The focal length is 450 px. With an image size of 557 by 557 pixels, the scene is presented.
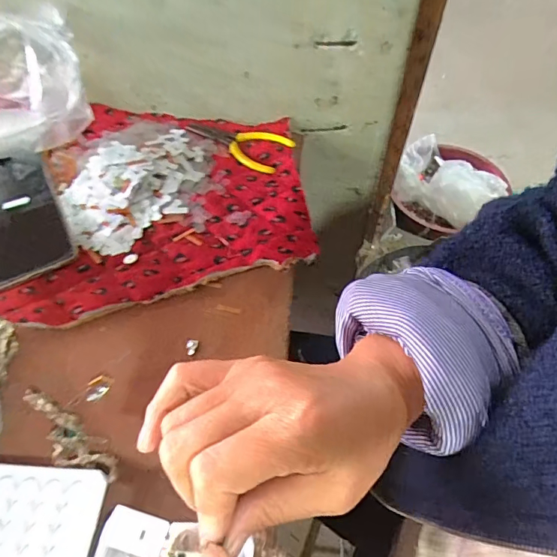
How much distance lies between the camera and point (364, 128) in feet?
1.770

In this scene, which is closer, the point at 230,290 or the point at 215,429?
the point at 215,429

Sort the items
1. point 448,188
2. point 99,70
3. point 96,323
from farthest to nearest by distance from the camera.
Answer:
point 448,188 > point 99,70 > point 96,323

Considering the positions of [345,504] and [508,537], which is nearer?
[345,504]

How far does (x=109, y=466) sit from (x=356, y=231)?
0.473 metres

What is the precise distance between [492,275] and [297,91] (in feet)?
1.014

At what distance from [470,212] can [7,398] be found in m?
1.268

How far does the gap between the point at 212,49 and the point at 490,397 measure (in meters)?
0.420

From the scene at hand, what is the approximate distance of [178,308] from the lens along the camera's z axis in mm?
380

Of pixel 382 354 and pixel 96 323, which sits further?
pixel 96 323

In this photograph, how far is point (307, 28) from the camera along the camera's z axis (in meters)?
0.446

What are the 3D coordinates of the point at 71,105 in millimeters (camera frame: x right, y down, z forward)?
(-203, -170, 441)

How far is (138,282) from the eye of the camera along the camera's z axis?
39.2 centimetres

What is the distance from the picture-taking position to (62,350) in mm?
360

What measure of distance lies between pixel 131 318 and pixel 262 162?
0.221 m

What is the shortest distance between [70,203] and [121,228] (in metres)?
0.065

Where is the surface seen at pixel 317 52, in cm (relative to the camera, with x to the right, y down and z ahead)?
(4.0, -23.3, 46.5)

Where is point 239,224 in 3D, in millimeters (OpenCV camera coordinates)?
(-37, -52, 430)

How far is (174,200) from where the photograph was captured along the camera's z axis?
448 mm

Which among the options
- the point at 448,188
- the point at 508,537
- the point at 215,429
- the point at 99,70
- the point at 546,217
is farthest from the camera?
the point at 448,188

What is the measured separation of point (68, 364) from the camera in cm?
35.4

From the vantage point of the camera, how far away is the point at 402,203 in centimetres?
143.6

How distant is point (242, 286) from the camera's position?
396mm
